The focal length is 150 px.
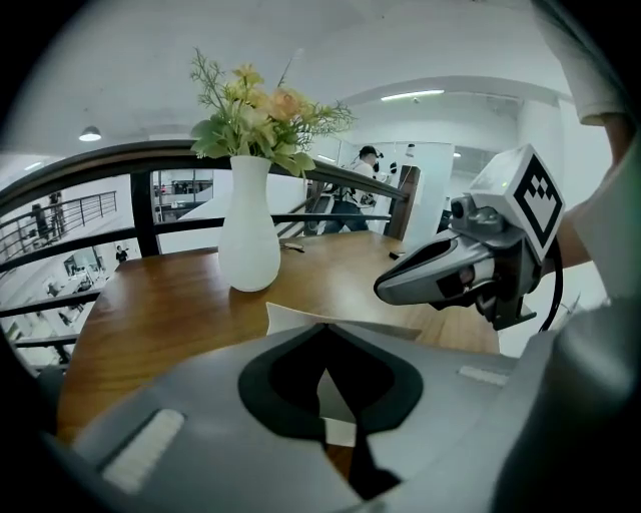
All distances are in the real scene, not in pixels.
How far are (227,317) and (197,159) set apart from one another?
409 mm

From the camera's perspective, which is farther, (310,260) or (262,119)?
(310,260)

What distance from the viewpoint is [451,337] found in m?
0.18

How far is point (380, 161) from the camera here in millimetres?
3157

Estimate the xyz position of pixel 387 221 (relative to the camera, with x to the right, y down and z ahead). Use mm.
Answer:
(533, -265, 1184)

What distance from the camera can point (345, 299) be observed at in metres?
0.25

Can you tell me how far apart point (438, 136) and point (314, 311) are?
149.64 inches

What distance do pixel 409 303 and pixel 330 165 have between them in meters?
0.61

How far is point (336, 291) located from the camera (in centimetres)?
26.8

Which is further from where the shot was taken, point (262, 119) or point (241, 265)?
point (241, 265)

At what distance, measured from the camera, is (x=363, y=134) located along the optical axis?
3.20 m

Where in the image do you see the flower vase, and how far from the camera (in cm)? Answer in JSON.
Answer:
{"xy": [248, 225], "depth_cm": 19.5}

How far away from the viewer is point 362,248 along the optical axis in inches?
19.91

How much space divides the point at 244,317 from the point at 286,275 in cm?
12.5

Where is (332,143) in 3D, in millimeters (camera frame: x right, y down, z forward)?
(226, -2714, 3233)

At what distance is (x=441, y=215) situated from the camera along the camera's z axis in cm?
249.4

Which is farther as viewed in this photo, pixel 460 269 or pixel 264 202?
pixel 264 202

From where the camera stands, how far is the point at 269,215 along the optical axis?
0.22 meters
